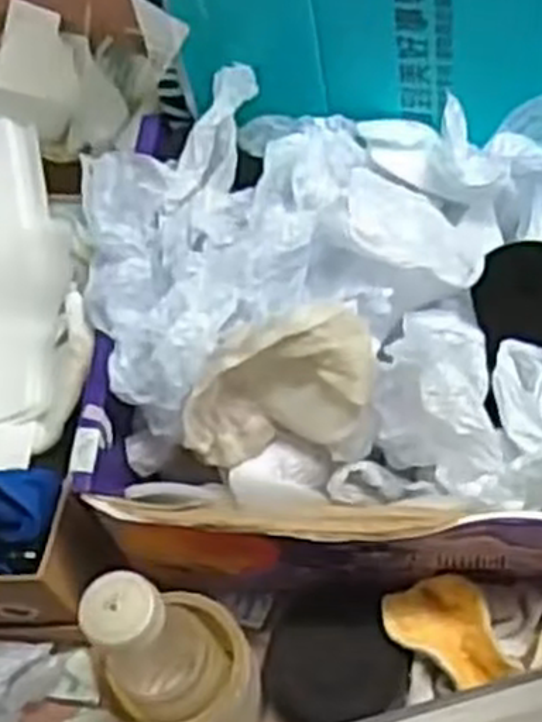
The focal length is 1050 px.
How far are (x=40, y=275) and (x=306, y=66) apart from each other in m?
0.227

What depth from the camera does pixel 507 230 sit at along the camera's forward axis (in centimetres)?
68.2

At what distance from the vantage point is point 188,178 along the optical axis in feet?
2.229

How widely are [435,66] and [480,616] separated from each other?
0.342m

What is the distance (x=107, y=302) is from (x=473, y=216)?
0.232m

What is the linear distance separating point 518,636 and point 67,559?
281 mm

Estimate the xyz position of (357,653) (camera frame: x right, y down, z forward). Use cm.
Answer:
(5.3, 18.0, 63.0)

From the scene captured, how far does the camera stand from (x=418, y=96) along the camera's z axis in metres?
0.686

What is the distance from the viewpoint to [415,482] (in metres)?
0.627

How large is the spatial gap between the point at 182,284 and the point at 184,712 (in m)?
0.246

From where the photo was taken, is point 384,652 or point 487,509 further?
point 384,652

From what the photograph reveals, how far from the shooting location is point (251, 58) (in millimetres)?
697

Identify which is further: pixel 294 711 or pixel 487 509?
pixel 294 711

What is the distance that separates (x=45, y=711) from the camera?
2.235ft

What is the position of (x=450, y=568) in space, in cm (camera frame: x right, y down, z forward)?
(11.0, 12.8, 62.8)

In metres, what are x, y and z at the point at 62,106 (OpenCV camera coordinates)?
(-0.161, -0.198, 0.875)

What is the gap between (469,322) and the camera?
0.642m

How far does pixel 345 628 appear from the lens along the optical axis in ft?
2.081

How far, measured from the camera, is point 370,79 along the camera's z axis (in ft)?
2.253

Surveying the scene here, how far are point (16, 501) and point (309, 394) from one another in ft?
0.630
